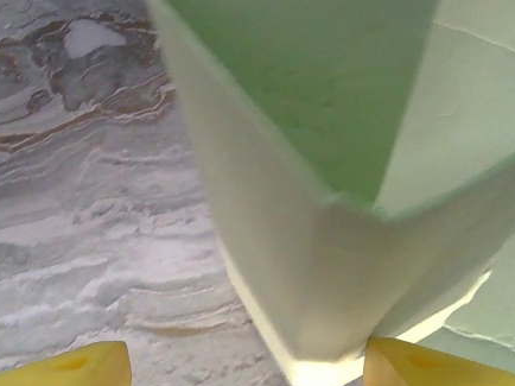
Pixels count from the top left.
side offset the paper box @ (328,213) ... 0.009 metres right
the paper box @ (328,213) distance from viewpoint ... 0.054 metres
